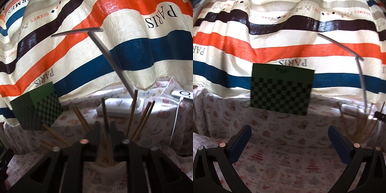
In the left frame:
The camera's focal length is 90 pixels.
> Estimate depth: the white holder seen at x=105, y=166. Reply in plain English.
The camera sees the white holder seen at x=105, y=166 at a depth of 0.144 m.
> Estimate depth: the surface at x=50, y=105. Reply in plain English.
The camera sees the surface at x=50, y=105 at a depth of 0.298 m.
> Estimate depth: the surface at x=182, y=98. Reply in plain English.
The camera sees the surface at x=182, y=98 at a depth of 0.183 m.
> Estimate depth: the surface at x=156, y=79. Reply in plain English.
The camera sees the surface at x=156, y=79 at a depth of 0.190 m.
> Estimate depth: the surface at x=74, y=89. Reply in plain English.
The camera sees the surface at x=74, y=89 at a depth of 0.345 m.
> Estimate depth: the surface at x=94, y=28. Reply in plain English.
The camera sees the surface at x=94, y=28 at a depth of 0.196 m.
